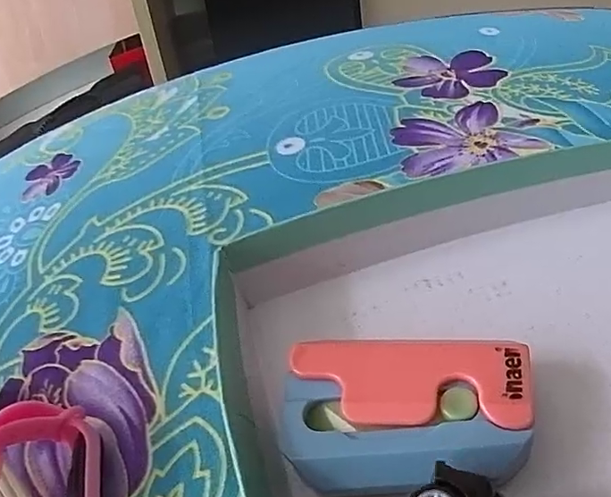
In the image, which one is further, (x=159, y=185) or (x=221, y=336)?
(x=159, y=185)

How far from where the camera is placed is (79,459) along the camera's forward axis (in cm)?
16.6

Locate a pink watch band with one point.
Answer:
[26,485]

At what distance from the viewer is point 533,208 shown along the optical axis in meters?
0.21

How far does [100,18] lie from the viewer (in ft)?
4.07

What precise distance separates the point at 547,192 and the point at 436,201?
0.05 metres

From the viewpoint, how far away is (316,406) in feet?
0.49

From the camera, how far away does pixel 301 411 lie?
14.7 cm

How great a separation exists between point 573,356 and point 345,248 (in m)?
0.09

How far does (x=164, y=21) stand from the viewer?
42.28 inches

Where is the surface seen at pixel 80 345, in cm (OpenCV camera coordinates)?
(-9.7, 3.4, 21.9)

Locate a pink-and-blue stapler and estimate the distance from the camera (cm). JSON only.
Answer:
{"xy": [410, 412], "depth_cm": 13.7}

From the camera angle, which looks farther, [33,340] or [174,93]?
[174,93]

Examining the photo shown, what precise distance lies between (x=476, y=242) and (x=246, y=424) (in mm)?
114

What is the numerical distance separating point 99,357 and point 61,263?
0.236 feet

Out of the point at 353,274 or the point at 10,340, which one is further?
the point at 10,340

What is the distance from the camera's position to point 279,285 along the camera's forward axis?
204mm

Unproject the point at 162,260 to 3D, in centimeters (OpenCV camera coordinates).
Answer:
(-6.5, 0.3, 24.3)

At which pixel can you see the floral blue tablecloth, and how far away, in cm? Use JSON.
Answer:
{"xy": [137, 189], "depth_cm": 28.5}

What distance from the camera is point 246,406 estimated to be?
0.15 m
